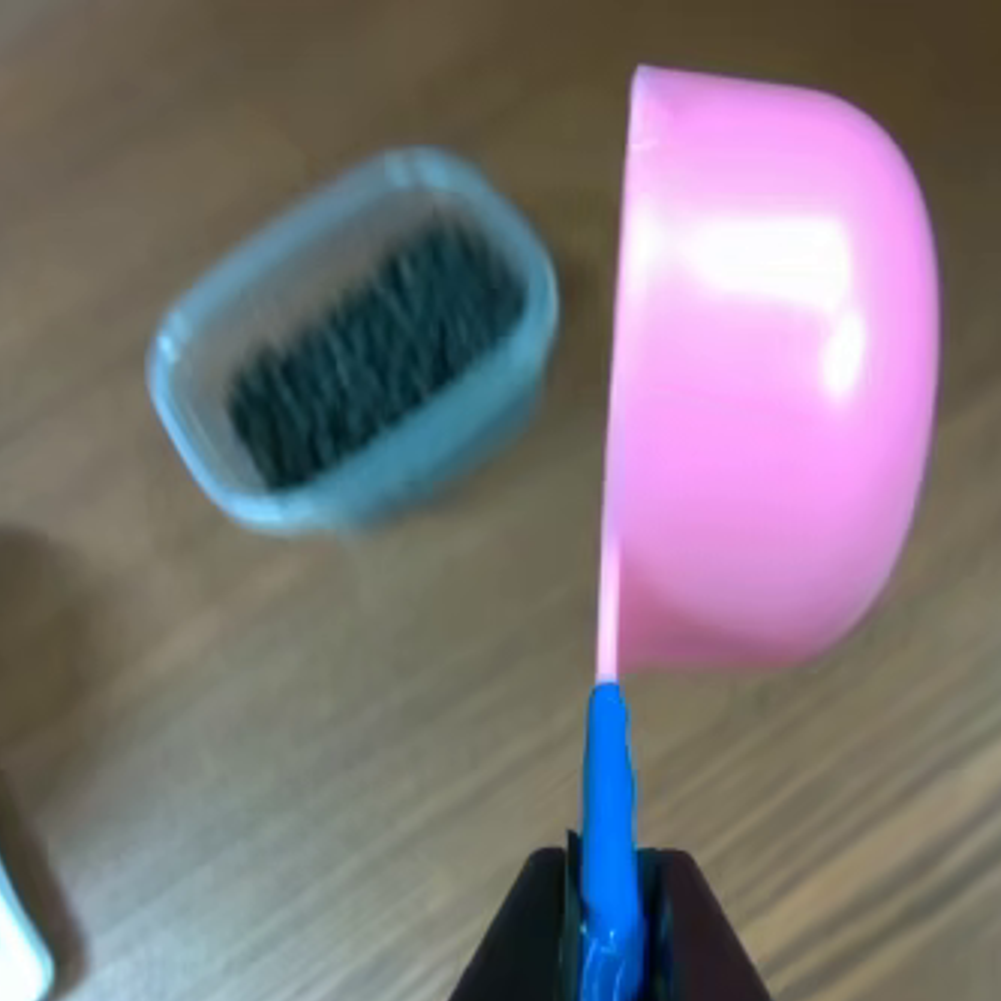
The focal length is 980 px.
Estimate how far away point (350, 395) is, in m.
0.421
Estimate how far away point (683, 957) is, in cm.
6.9
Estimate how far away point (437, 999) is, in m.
0.374
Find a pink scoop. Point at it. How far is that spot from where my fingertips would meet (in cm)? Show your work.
Where the fingertips would meet: pixel (613, 897), depth ~ 9.5 cm
Pink scoop: pixel (777, 332), depth ~ 9.3 cm
Forward = object depth - fingertip depth = 9.3 - 9.5 = -0.2 cm
Right of the fingertips ~ 1.6 cm
Down from the fingertips ~ -5.5 cm
Total distance = sqrt(forward**2 + right**2 + down**2) = sqrt((-0.2)**2 + 1.6**2 + (-5.5)**2) = 5.7 cm
